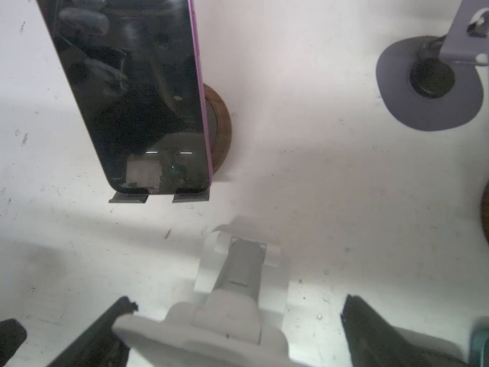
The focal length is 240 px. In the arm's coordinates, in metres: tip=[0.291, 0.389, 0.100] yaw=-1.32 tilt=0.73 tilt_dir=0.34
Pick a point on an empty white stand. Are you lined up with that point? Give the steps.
Empty white stand: at (214, 335)
Where the gripper would land if lowered straight down: (241, 309)
Offset right in the image ≈ -0.005 m
Offset up in the image ≈ 0.000 m
Image right, in the arm's axes = (cos(yaw), sin(yaw)) = (cos(-1.32), sin(-1.32)) = (0.248, -0.969)
Image up, in the arm's axes = (-sin(yaw), cos(yaw)) = (0.969, 0.248)
Move = offset right · image right + offset up · image up = -0.005 · (0.248, -0.969) + 0.000 · (0.969, 0.248) = (-0.001, 0.005) m
New position = tip + move = (0.291, 0.389) + (-0.001, 0.005) = (0.290, 0.394) m
Length of the move = √((-0.001)² + 0.005²) = 0.005 m
Lined up (within 0.02 m)? 0.005 < 0.02, so yes
